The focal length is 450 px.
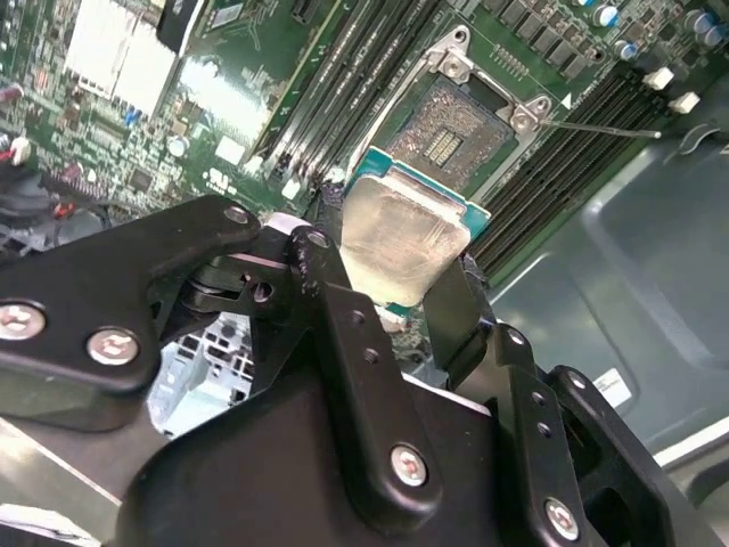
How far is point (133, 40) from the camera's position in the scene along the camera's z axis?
210mm

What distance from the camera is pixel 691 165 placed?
0.717 feet

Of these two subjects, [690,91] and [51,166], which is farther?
[51,166]

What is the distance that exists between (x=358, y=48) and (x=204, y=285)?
0.539 ft

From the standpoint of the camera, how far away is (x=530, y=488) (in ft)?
0.226

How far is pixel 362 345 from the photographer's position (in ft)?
0.263

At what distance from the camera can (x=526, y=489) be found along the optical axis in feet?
0.225

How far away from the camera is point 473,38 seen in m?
0.215

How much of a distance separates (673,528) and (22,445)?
0.336 ft

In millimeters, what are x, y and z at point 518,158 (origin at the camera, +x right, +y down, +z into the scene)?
(86, -62, 249)

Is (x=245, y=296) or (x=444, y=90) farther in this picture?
(x=444, y=90)

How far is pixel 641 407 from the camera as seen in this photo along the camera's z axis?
0.589 ft

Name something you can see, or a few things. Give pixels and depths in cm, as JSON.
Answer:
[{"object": "cpu", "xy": [402, 233], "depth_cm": 14.4}]

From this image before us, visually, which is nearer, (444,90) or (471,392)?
(471,392)

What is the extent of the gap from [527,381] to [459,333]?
0.034 metres

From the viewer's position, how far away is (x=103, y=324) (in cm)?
6.2

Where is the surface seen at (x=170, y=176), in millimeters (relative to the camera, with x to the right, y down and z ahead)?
(-110, -55, 258)

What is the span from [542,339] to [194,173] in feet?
0.706
